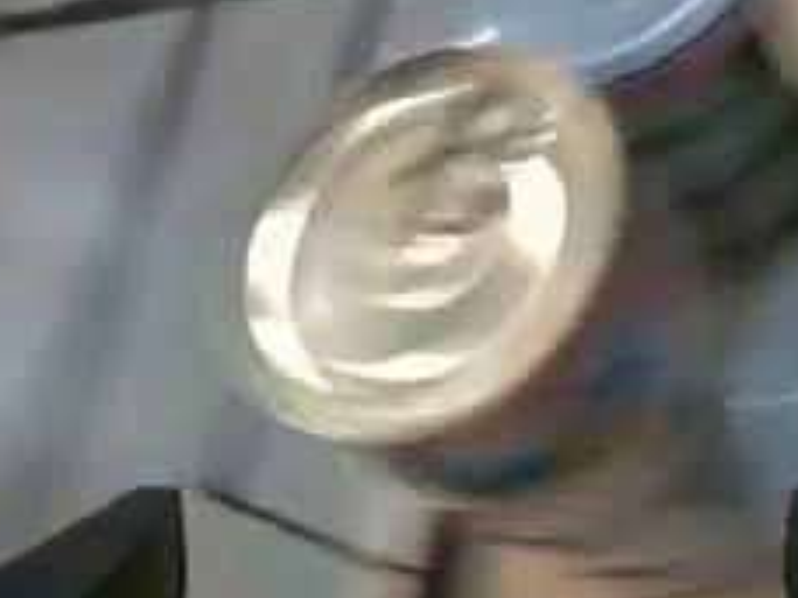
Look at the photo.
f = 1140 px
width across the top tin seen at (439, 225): 8.4 centimetres
